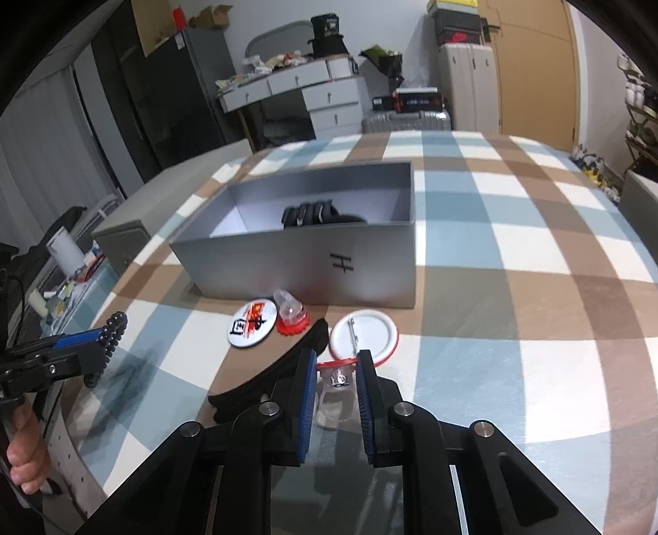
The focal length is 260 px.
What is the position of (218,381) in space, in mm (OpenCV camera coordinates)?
(-74, 74, 153)

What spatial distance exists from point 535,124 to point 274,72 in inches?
75.53

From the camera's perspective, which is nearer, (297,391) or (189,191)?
(297,391)

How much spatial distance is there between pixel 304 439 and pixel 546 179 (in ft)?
1.307

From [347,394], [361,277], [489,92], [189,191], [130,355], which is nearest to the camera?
[347,394]

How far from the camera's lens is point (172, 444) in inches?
2.05

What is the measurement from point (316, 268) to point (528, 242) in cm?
18.0

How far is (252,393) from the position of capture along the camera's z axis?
0.436ft

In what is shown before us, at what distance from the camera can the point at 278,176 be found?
227 mm

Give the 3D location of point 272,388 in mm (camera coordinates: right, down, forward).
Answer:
(-32, 66, 133)

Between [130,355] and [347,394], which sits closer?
[347,394]

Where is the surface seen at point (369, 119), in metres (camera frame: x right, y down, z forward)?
(0.202, -0.782, 1.218)

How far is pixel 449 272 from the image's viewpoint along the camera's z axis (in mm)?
177

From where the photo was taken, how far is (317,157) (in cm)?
45.0

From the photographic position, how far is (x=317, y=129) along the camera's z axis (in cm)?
154.4

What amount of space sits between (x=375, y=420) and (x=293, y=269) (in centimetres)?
11.1

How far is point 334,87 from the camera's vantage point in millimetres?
1317

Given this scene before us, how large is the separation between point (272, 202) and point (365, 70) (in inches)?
72.37

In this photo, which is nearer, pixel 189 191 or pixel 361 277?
pixel 361 277

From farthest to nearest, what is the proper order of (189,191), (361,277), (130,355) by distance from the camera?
(189,191), (130,355), (361,277)

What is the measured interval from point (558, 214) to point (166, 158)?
2643 millimetres

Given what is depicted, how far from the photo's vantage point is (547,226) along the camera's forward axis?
188 millimetres

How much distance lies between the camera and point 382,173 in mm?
200
